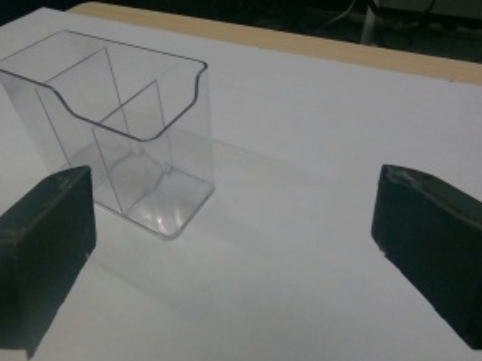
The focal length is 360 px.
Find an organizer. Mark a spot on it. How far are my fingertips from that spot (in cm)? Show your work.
Where the fingertips would meet: pixel (229, 183), depth ≈ 11.2 cm
Organizer: pixel (109, 96), depth ≈ 24.7 cm
Ahead = object depth - fingertip depth = 24.7 - 11.2 = 13.5 cm
Right of the fingertips ≈ -7.1 cm
Down from the fingertips ≈ -5.2 cm
Distance = sqrt(ahead^2 + right^2 + down^2) = sqrt(13.5^2 + (-7.1)^2 + (-5.2)^2) = 16.1 cm
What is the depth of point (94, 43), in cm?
24.2
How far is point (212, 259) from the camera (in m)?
0.224
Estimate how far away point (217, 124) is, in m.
0.326
